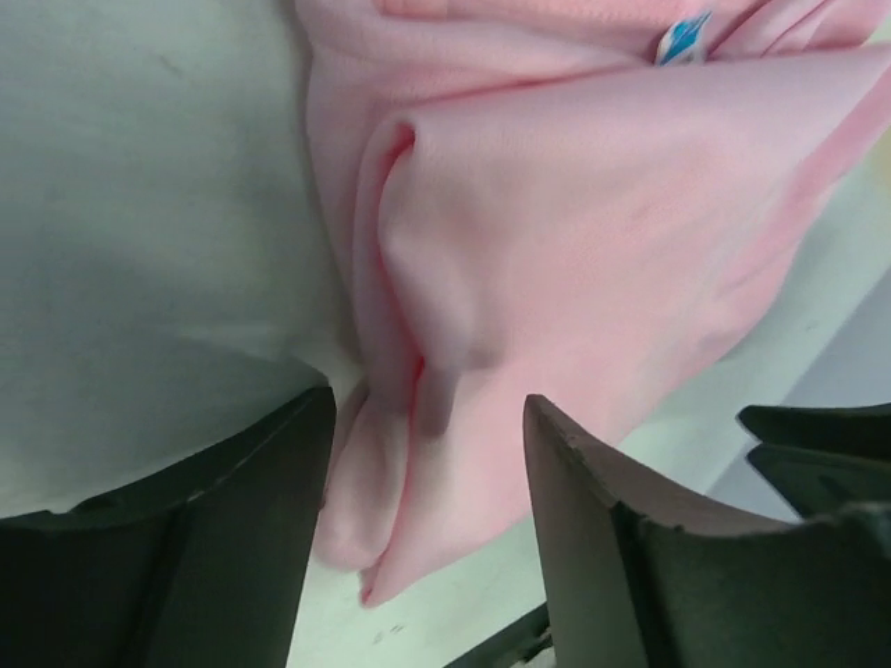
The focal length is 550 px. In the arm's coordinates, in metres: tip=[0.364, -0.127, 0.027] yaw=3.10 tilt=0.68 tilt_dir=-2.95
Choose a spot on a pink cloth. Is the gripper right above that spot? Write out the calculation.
Pink cloth: at (567, 219)
Spot straight below the gripper: (424, 403)
Offset right in the picture ≈ 0.040 m
Offset up in the picture ≈ 0.045 m
Picture right, in the arm's axes = (cos(yaw), sin(yaw)) = (cos(3.10), sin(3.10)) = (-0.999, 0.042)
Picture up, in the arm's axes = (-sin(yaw), cos(yaw)) = (-0.042, -0.999)
Move = offset right × picture right + offset up × picture up = 0.040 × (-0.999, 0.042) + 0.045 × (-0.042, -0.999) = (-0.042, -0.043) m
Goal = tip + move = (0.364, -0.127) + (-0.042, -0.043) = (0.322, -0.170) m
Length of the move = √((-0.042)² + (-0.043)²) = 0.060 m
Lined up (within 0.02 m)? 0.060 ≥ 0.02, so no
